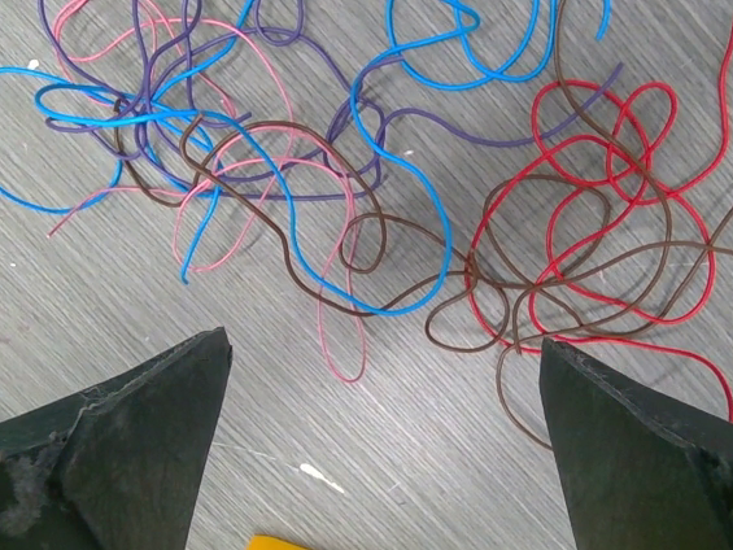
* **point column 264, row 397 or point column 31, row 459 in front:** point column 31, row 459
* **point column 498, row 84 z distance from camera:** 223 mm
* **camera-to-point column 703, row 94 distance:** 210 mm
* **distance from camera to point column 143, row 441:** 102 mm
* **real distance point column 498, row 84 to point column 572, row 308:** 99 mm
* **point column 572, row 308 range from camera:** 239 mm
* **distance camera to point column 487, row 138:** 229 mm
